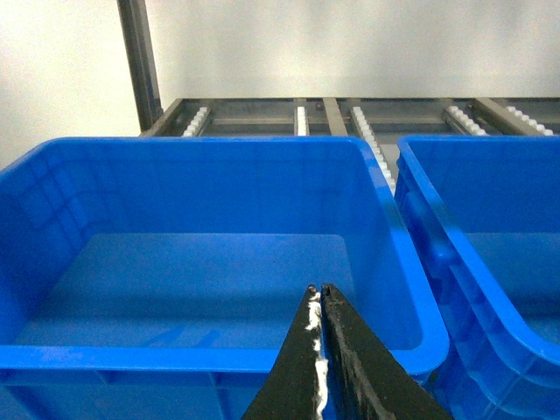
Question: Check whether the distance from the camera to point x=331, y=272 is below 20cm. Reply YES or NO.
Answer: NO

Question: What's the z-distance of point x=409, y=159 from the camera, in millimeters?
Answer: 412mm

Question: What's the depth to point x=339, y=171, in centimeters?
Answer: 47.2cm

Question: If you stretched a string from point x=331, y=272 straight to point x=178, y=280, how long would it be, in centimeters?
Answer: 20.5cm

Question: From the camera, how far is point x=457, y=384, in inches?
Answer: 11.8in

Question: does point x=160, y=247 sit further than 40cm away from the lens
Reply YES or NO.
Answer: YES

